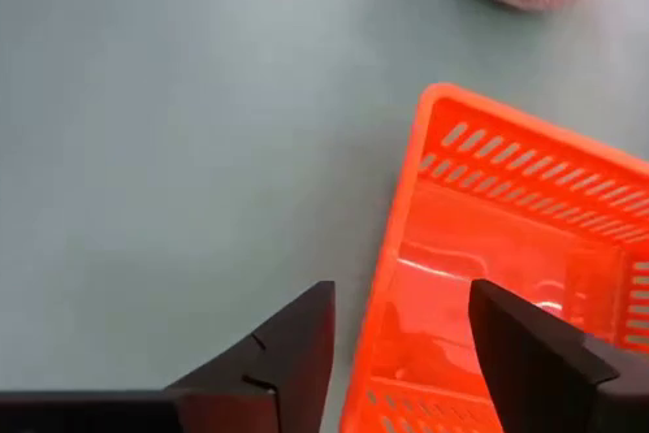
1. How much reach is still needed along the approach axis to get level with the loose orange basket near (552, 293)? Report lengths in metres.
roughly 0.067 m
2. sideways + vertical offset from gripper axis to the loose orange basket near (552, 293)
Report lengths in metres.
right by 0.067 m / down by 0.035 m
